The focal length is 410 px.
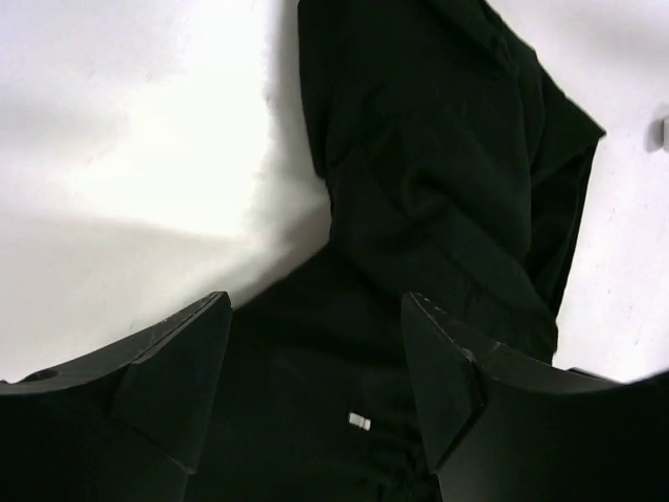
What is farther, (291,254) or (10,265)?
(291,254)

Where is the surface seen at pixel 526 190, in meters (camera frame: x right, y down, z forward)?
(0.120, -0.042, 0.257)

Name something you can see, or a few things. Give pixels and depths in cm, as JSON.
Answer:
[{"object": "black cloth", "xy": [439, 188], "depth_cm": 21.1}]

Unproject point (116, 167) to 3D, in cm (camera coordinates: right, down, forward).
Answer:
(-11.3, -4.6, 20.8)

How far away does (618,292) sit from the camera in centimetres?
45.3

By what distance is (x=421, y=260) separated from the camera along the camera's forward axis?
0.217 meters

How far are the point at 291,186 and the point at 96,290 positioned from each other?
123mm

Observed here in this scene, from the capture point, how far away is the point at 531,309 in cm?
27.4

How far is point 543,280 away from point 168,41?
1.071 ft

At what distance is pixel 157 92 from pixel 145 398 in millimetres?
174

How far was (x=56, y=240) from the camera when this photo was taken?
20.6cm

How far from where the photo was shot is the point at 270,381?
233 millimetres

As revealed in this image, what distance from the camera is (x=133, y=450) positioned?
3.09 inches

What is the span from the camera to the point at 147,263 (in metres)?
0.228

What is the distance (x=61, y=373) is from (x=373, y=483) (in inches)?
9.50

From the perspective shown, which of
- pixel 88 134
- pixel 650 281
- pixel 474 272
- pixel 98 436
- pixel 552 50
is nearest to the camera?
pixel 98 436

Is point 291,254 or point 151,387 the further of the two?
point 291,254

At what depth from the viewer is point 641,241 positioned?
1.448 ft
